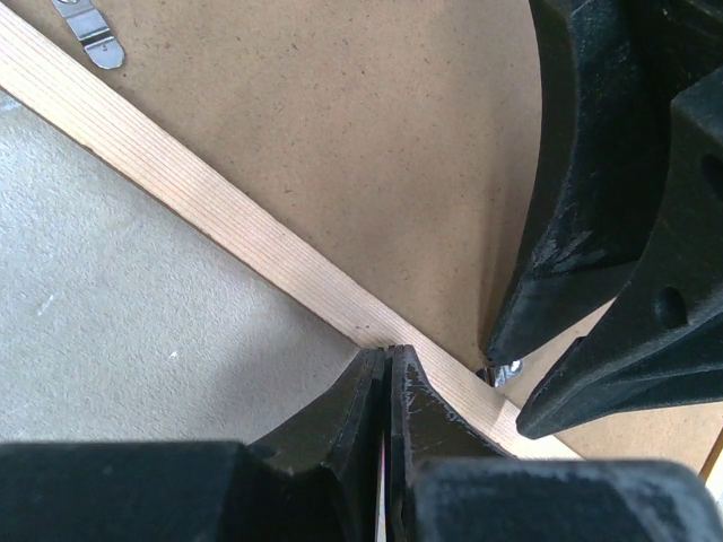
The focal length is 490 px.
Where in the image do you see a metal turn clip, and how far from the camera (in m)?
(90, 28), 0.128 m

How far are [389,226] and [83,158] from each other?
8.7 cm

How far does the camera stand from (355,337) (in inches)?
5.82

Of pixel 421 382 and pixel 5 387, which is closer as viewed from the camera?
pixel 421 382

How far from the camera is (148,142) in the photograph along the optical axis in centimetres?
13.2

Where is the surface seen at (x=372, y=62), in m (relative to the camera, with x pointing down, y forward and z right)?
(-0.065, 0.152, 0.004)

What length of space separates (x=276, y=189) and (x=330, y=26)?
2.05 inches

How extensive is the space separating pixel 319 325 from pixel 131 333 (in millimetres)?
54

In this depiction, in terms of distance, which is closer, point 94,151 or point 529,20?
point 94,151

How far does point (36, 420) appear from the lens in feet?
0.45

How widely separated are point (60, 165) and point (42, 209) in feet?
0.04

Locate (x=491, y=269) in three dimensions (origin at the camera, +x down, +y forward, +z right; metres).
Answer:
(-0.001, 0.171, 0.047)

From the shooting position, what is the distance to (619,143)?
0.363 ft

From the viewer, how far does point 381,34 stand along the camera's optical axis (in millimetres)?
153

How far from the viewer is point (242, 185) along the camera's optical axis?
142 mm

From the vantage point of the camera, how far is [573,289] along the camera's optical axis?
14.6 centimetres

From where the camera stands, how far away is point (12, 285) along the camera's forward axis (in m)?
0.13

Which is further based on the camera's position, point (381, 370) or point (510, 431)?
point (510, 431)
